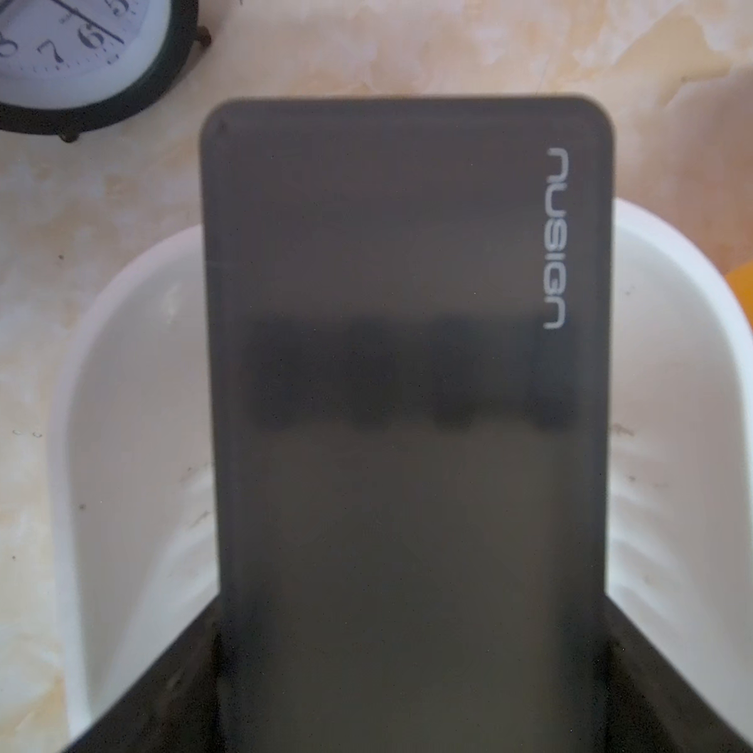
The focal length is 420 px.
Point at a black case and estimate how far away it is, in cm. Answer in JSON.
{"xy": [408, 226], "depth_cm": 7.0}
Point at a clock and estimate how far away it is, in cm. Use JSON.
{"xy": [32, 66], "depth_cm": 13.0}
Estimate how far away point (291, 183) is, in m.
0.07
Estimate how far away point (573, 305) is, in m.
0.07
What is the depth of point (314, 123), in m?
0.07
